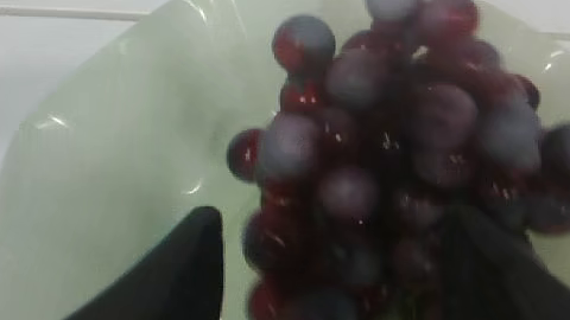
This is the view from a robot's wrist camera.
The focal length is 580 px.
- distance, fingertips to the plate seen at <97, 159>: 4 in
